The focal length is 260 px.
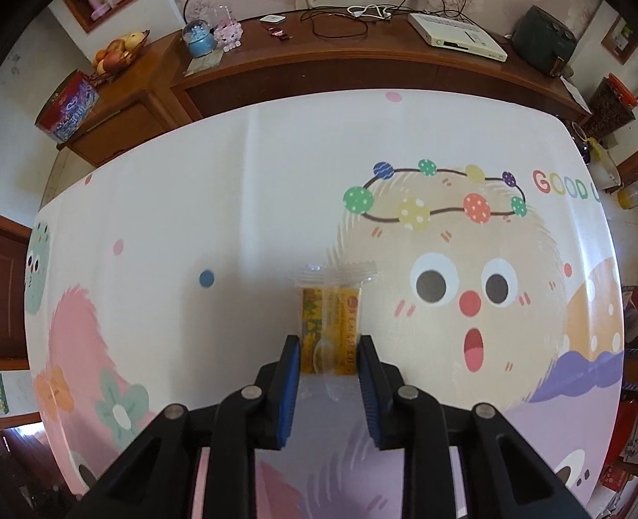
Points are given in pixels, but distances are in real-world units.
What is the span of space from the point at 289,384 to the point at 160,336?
10.3 centimetres

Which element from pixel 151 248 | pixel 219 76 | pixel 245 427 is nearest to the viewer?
pixel 245 427

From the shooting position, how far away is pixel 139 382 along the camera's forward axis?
0.432ft

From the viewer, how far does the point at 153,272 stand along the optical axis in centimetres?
14.7

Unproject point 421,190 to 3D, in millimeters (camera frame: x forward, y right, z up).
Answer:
(144, 61, 42)

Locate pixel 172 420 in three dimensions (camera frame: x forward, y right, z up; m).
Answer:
(0.060, -0.046, -0.049)

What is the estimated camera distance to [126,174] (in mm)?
170

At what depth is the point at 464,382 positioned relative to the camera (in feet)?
0.387

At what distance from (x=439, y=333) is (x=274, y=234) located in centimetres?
10.7

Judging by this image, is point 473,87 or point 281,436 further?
point 473,87

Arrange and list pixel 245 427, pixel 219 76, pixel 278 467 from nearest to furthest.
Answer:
pixel 245 427 < pixel 278 467 < pixel 219 76

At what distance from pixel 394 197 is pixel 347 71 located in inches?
30.56

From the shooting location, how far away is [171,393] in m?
0.129

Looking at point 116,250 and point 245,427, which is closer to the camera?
point 245,427

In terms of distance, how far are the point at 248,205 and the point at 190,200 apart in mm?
44

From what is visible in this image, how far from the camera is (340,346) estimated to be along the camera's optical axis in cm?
11.7

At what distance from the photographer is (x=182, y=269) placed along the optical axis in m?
0.145

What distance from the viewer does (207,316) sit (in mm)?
138

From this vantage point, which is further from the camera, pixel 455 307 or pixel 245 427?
pixel 455 307

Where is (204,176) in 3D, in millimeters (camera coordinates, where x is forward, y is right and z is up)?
(159, -77, 57)

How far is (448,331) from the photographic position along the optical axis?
12.5 cm

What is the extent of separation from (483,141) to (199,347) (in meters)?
0.237

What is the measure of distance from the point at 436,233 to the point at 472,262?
0.028m
